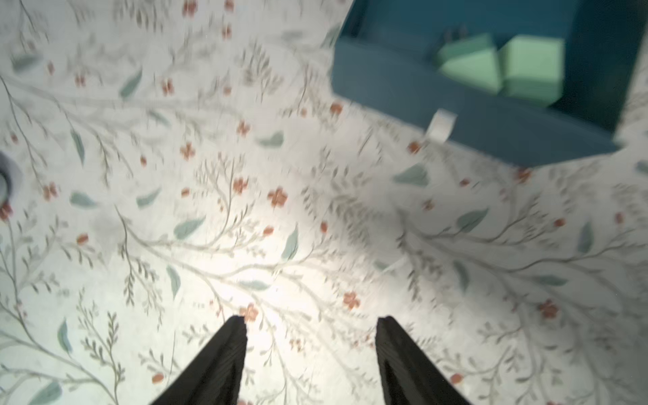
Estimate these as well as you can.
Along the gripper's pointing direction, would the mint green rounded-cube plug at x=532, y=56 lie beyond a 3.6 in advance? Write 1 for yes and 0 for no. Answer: 1
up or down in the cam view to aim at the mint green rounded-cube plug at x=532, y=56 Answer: up
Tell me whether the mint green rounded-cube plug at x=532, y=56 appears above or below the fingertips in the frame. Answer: above
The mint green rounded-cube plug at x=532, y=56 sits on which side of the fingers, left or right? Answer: right
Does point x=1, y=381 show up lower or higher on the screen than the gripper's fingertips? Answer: lower
